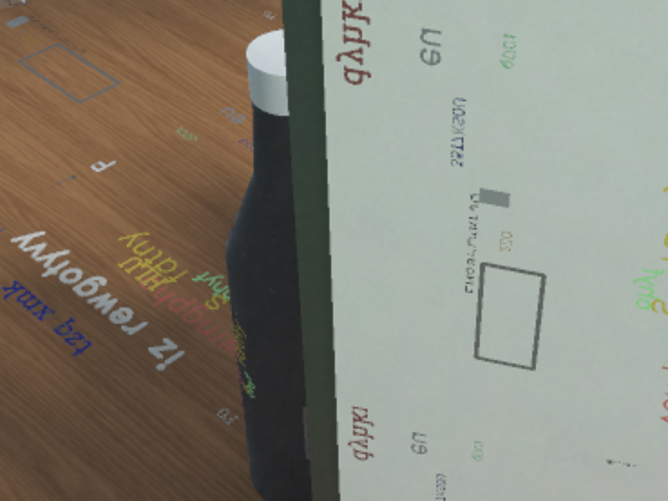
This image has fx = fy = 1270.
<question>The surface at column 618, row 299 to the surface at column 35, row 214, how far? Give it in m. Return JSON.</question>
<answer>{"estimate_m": 0.515}</answer>
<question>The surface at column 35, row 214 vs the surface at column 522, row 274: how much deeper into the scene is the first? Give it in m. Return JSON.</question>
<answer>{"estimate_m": 0.452}</answer>
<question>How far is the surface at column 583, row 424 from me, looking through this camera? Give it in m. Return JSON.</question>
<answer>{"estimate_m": 0.326}</answer>
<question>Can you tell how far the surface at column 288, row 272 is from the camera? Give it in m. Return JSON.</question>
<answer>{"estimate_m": 0.489}</answer>
